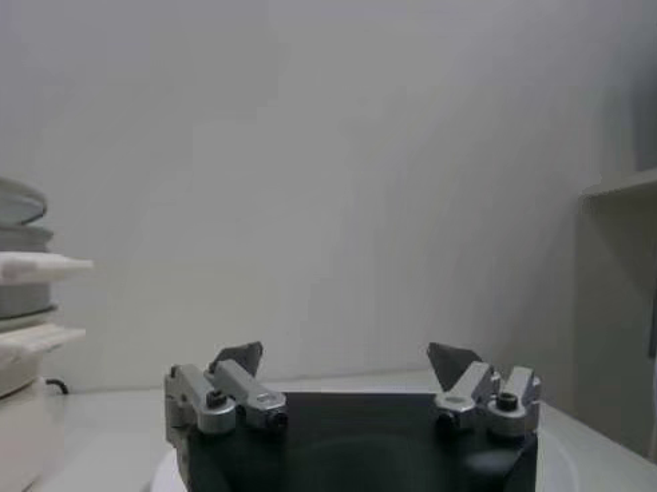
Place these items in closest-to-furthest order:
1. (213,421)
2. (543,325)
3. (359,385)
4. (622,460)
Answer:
(213,421) < (622,460) < (359,385) < (543,325)

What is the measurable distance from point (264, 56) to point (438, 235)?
1.253 ft

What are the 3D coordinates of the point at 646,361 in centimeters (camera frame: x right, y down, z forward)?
(51.6, 18.8, 71.4)

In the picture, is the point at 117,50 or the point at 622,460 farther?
the point at 117,50

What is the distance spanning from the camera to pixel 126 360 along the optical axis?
25.74 inches

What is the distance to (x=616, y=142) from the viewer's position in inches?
28.42

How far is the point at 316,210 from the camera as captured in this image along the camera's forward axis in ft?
2.217

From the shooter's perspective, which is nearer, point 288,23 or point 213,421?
point 213,421

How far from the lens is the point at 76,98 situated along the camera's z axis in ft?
2.153

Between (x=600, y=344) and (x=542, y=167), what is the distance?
0.298m

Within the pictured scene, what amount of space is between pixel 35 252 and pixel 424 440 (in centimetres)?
35.6

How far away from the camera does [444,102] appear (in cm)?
69.5

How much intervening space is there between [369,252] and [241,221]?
200 mm

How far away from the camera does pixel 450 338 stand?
68.7 centimetres

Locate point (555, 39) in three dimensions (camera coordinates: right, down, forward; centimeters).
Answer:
(36.7, -33.3, 71.7)

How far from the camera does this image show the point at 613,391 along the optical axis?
707 mm

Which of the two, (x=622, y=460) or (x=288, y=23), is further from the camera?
(x=288, y=23)

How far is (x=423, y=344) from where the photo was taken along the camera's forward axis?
0.683 meters

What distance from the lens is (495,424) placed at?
14.6cm

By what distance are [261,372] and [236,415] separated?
0.542 metres

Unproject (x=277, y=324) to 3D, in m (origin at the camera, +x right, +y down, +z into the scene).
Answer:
(-0.077, 0.118, 0.669)

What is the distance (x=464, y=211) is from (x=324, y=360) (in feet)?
1.037

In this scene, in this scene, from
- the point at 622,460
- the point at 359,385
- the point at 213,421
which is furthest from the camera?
the point at 359,385
